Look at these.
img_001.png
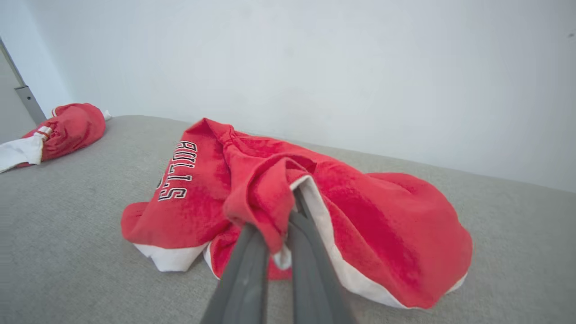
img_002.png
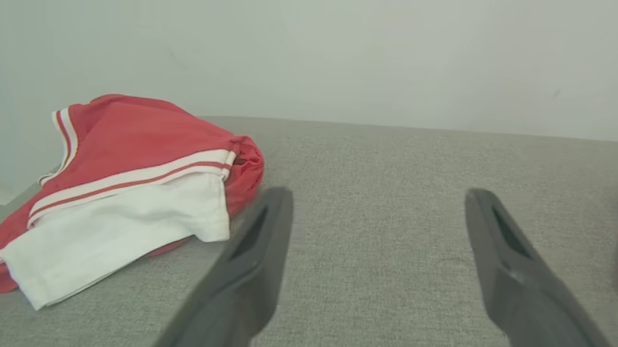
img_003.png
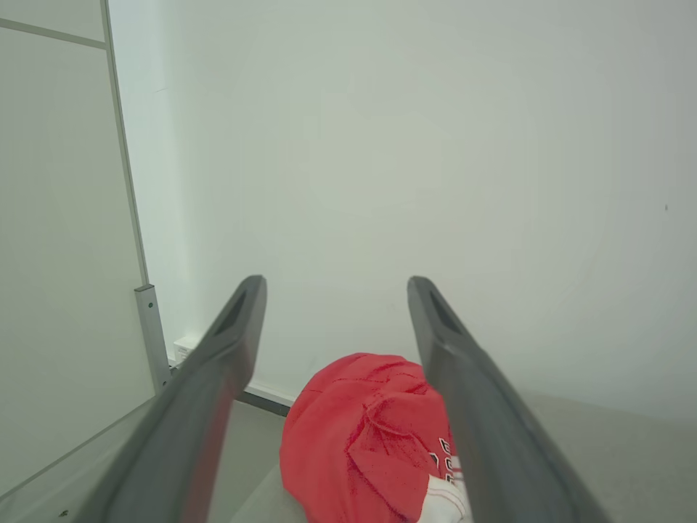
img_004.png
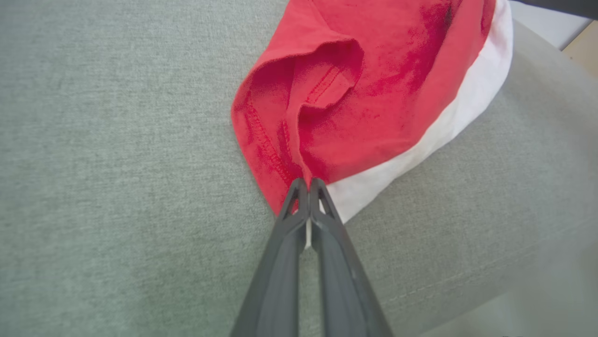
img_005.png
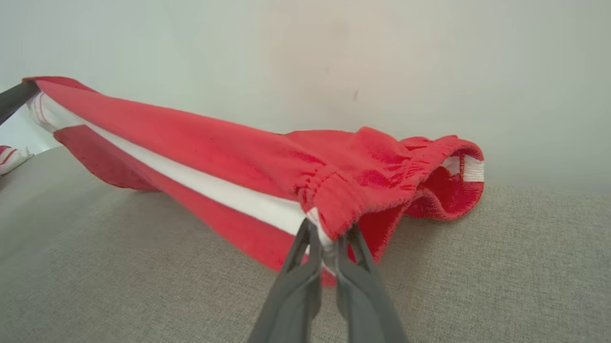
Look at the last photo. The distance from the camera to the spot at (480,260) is 7.0 inches.
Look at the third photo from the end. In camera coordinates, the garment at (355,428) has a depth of 12.8 inches.
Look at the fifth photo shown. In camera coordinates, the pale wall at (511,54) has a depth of 11.7 inches.
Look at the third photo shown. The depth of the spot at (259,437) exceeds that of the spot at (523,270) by 7.6 inches.
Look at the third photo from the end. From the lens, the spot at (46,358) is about 24.4 inches away.
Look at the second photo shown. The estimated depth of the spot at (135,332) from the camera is 9.7 inches.
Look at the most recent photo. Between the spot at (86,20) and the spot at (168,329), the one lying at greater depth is the spot at (86,20).
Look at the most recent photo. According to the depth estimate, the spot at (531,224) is 7.5 inches from the camera.
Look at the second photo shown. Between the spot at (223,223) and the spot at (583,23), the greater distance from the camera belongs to the spot at (583,23).
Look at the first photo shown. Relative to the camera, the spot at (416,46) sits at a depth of 15.9 inches.
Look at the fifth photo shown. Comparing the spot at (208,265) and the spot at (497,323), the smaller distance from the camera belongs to the spot at (497,323).
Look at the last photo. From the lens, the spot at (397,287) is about 6.9 inches away.
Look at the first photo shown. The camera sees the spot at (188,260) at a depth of 7.3 inches.
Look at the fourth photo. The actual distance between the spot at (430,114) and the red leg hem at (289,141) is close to 3.6 inches.
